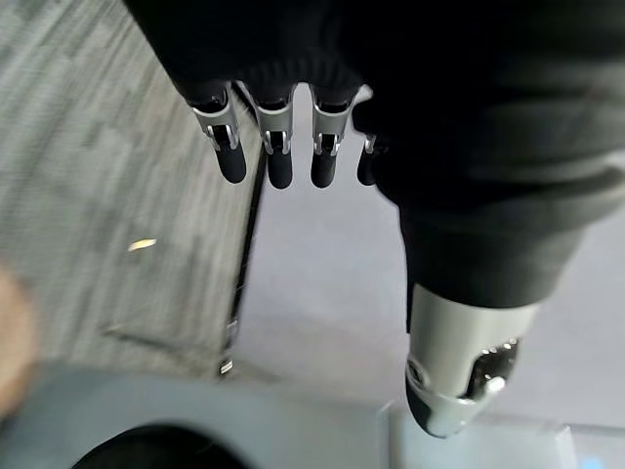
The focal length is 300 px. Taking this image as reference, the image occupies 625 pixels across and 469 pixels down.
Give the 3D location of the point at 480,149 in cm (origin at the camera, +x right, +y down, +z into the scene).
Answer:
(3.2, -2.0, 6.0)

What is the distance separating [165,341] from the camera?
2.671ft

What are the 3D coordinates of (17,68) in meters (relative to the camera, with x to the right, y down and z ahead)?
(-0.584, -0.356, 0.581)

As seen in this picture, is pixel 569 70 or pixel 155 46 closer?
pixel 569 70

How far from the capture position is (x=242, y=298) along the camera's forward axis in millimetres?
1077

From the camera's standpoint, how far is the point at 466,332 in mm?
87

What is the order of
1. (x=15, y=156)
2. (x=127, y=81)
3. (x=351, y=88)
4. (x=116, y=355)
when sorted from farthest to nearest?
1. (x=127, y=81)
2. (x=116, y=355)
3. (x=15, y=156)
4. (x=351, y=88)

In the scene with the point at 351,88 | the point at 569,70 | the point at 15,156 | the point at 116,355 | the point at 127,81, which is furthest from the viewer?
the point at 127,81

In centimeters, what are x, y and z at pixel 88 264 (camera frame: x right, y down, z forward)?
(-50.0, 2.7, 66.6)

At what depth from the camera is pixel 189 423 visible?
0.386m

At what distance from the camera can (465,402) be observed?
10.2 cm

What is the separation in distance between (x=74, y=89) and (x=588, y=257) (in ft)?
4.177

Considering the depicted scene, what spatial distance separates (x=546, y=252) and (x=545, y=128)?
29 mm

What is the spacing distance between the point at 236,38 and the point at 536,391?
0.888m

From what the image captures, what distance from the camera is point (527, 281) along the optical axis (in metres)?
0.074

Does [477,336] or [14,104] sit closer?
[477,336]

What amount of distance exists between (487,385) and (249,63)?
0.113 m

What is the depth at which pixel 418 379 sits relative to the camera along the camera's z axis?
0.354ft

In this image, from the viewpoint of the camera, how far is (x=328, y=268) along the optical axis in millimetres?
1004

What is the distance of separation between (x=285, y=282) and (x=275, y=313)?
4.17 inches

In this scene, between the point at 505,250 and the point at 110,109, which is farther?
the point at 110,109

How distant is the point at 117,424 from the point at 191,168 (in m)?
0.756

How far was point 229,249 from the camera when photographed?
108.5 centimetres
